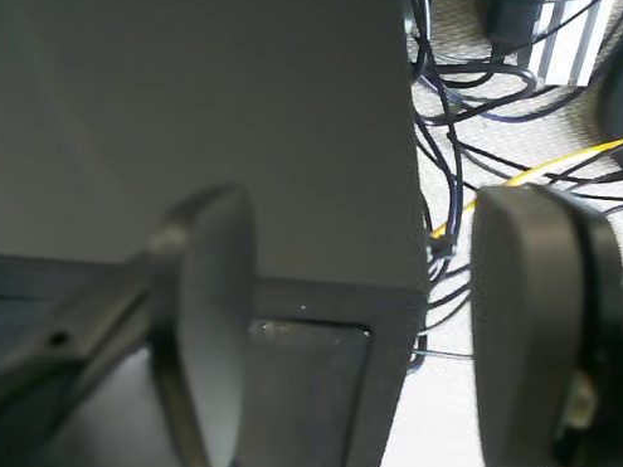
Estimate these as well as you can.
1. The spot at pixel column 170, row 302 is it farther from camera than the spot at pixel column 142, row 212?
A. Yes
B. No
B
2. Depth to the spot at pixel column 351, row 295, please.
A. 139.2 centimeters
B. 19.6 centimeters
C. 37.6 centimeters
D. 72.4 centimeters
B
3. In this picture, how far from the camera is the spot at pixel column 448, row 112?
A. 65.8 centimeters
B. 18.6 centimeters
C. 28.3 centimeters
D. 43.2 centimeters
A
4. Is the spot at pixel column 340, row 160 or the spot at pixel column 190, row 254 the nearer one?
A. the spot at pixel column 340, row 160
B. the spot at pixel column 190, row 254
B
5. Estimate the distance from the camera to the spot at pixel column 612, row 324.
A. 16.5 centimeters
B. 8.2 centimeters
B
6. Compute the norm of the vector from the spot at pixel column 170, row 302 to the spot at pixel column 351, row 295.
A. 6.1 centimeters
B. 10.9 centimeters
B
